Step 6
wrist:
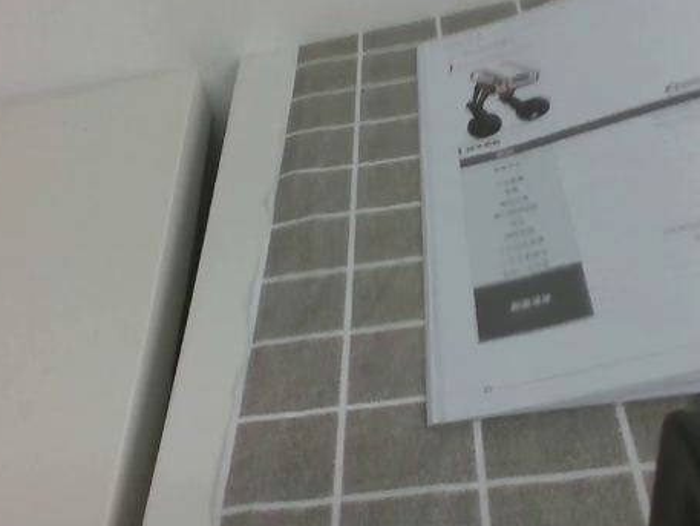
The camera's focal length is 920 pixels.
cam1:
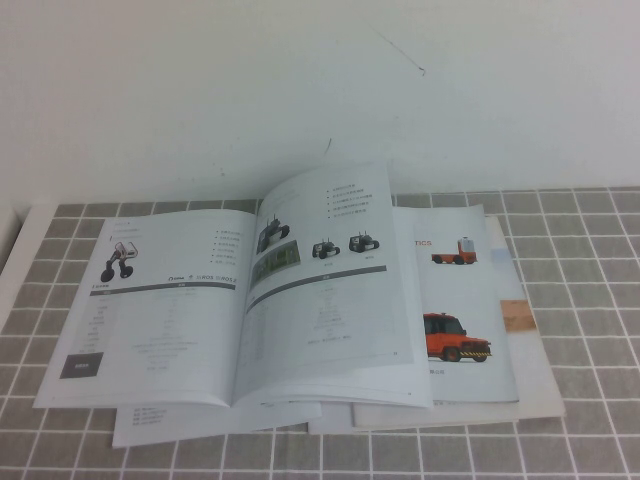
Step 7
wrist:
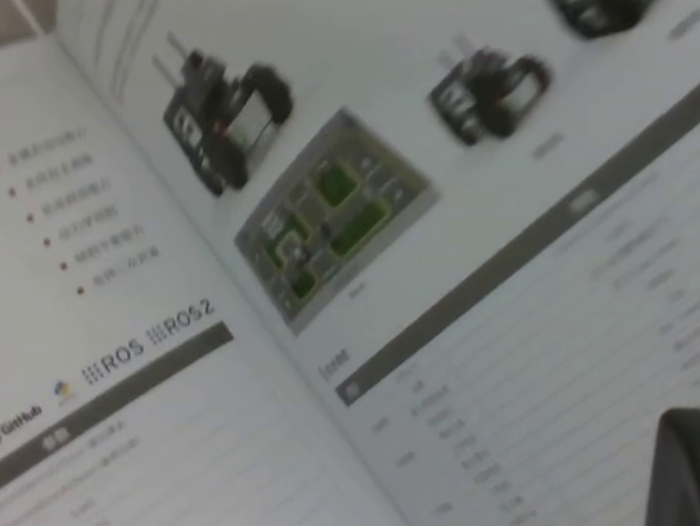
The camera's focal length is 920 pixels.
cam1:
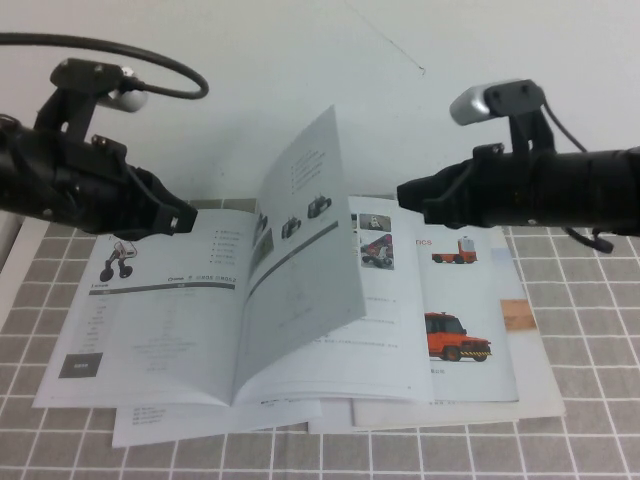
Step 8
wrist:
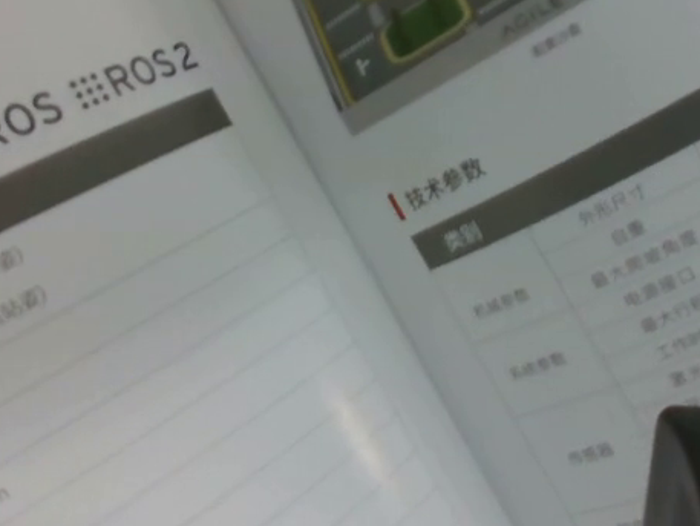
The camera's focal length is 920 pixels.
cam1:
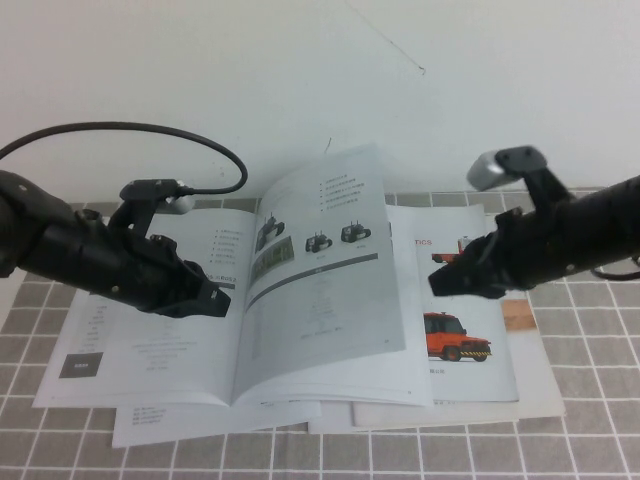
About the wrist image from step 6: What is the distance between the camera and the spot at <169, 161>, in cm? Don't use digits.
Fifty-four centimetres
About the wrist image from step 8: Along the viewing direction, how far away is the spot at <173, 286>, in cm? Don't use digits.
Eighteen centimetres
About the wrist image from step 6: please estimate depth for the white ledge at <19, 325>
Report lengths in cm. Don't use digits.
Forty-five centimetres
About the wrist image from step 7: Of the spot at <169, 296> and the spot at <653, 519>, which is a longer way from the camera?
The spot at <169, 296>
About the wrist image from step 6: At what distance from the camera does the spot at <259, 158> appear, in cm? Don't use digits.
Fifty-one centimetres
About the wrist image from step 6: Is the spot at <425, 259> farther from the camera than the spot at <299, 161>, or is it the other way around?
The spot at <299, 161>
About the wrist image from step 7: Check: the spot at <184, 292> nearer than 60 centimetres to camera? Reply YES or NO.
YES
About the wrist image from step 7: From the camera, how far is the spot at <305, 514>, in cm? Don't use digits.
Thirty-two centimetres
